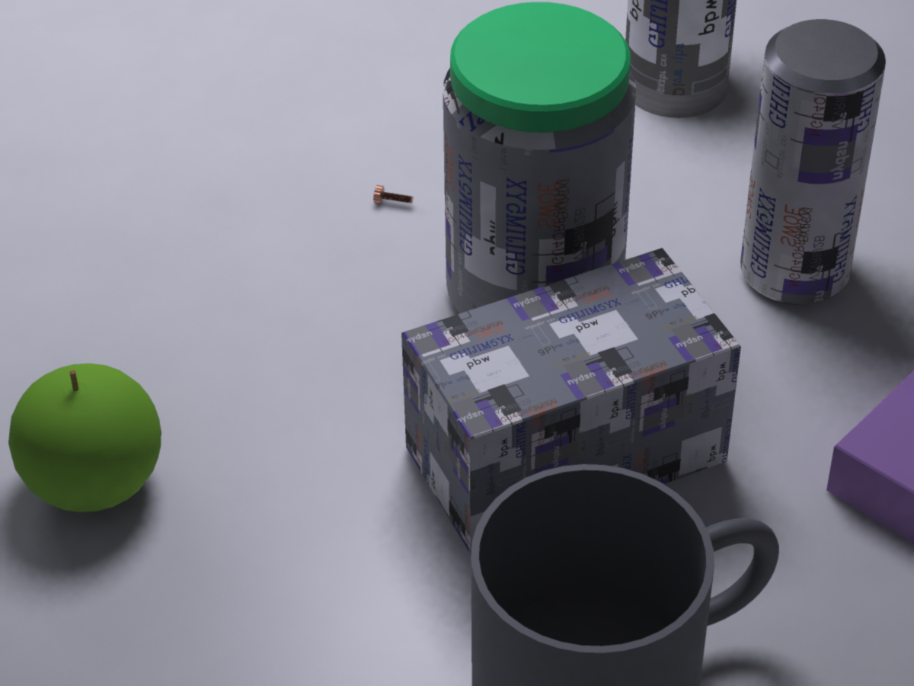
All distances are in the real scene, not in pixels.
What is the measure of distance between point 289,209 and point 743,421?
260 millimetres

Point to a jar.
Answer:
(535,150)

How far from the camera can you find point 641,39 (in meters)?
1.067

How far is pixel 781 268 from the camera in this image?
970mm

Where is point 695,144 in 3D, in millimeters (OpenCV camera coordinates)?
(124, -103, 1075)

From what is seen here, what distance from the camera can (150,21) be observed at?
115.7 centimetres

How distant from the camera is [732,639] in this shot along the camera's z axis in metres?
0.847

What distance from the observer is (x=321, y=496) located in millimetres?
904

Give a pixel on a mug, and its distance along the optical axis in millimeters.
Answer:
(601, 581), 853 millimeters

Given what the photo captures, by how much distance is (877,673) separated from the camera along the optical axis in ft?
2.736

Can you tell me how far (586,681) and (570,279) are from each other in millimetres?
206

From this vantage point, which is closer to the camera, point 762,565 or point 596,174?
point 762,565

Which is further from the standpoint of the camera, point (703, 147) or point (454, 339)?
point (703, 147)

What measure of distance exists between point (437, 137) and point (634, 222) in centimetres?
12.0

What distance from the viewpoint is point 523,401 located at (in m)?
0.843

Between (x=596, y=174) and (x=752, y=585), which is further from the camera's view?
(x=596, y=174)

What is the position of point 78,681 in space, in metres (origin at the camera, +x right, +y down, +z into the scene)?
(-0.153, 0.137, 0.835)

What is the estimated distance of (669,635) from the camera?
75.0 cm

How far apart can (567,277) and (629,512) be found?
154mm
